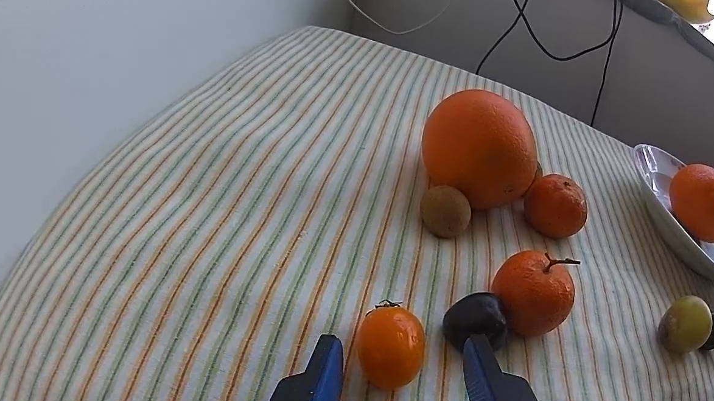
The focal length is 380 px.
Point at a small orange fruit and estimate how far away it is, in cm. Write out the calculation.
Pixel: (388, 334)
Opposite edges: (377, 306), (405, 384)
Size in the image = √((405 - 377)² + (384 - 306)²) = 83 px
Actual size ≈ 2.9 cm
Distance = focal length · actual size / size in the image = 380 · 2.9 / 83 = 13.3 cm
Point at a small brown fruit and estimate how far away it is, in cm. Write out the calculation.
Pixel: (446, 213)
Opposite edges: (445, 185), (445, 237)
Size in the image = 237 - 185 = 52 px
Actual size ≈ 2.6 cm
Distance = focal length · actual size / size in the image = 380 · 2.6 / 52 = 19.0 cm
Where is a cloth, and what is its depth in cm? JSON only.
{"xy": [250, 221], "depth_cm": 16.2}
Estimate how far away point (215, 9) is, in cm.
20.6
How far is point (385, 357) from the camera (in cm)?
11.9
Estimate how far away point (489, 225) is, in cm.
20.7
